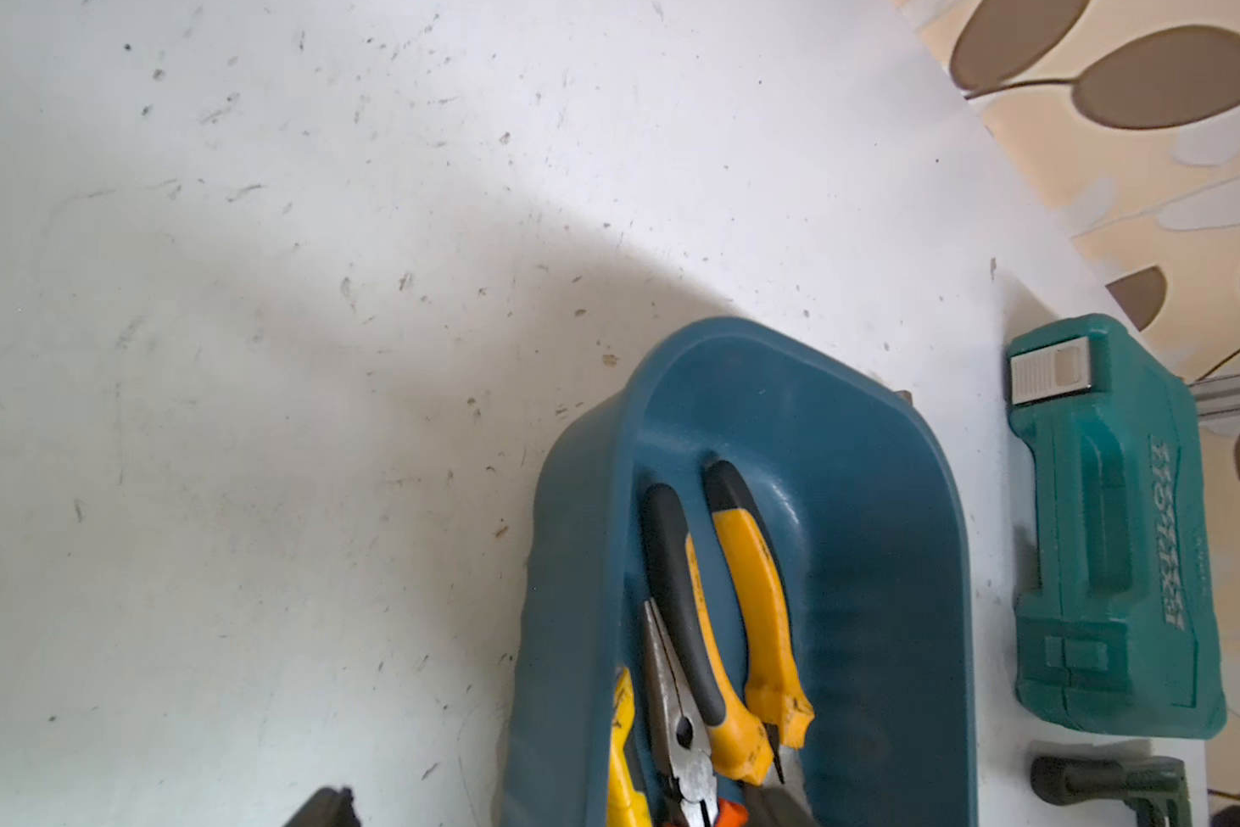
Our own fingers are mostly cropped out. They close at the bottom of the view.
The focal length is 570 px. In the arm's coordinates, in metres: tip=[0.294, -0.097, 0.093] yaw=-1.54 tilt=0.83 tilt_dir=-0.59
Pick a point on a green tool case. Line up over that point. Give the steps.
Green tool case: at (1118, 622)
Where the gripper would land: (402, 725)
Offset right in the picture ~ 0.388 m
Offset up in the picture ~ 0.021 m
Picture right, in the arm's axes = (cos(yaw), sin(yaw)) = (cos(-1.54), sin(-1.54)) = (0.031, -1.000)
Picture up, in the arm's axes = (-sin(yaw), cos(yaw)) = (1.000, 0.031)
Move = offset right * picture right + offset up * picture up = 0.388 * (0.031, -1.000) + 0.021 * (1.000, 0.031) = (0.033, -0.387) m
Goal = tip + move = (0.294, -0.097) + (0.033, -0.387) = (0.327, -0.484) m
Distance to move = sqrt(0.033**2 + (-0.387)**2) = 0.388 m
Lined up before the move (within 0.02 m)? 0.388 >= 0.02, so no
